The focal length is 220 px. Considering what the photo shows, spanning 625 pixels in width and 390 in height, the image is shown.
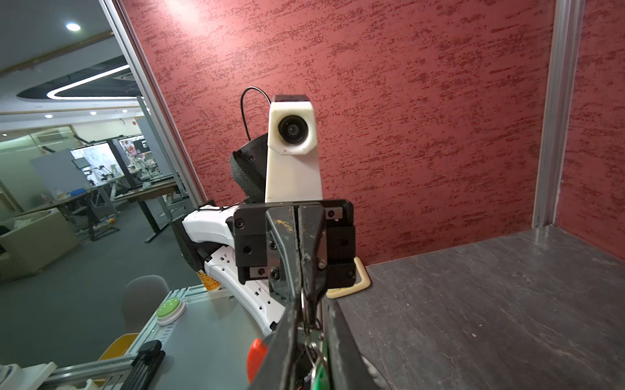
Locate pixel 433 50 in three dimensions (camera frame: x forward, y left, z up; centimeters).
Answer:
(54.9, -31.1, 32.5)

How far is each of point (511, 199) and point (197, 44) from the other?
99.4 cm

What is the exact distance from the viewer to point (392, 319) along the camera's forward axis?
52.5 centimetres

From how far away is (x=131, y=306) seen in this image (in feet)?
3.091

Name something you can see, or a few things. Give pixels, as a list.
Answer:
- keyring [311, 349]

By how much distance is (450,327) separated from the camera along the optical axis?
47.8cm

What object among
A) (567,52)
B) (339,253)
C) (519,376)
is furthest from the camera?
(567,52)

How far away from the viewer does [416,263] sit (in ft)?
2.163

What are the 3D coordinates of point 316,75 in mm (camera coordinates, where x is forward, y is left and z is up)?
(571, -20, 278)

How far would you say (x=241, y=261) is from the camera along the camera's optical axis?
18.1 cm

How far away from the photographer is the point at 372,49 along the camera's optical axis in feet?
1.802

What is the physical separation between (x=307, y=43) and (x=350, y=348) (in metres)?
0.616

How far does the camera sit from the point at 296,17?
52.9cm

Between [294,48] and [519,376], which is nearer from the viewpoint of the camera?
[519,376]

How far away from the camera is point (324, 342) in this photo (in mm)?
96

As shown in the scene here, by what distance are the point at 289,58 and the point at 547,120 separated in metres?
0.711

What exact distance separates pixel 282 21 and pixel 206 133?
1.107ft
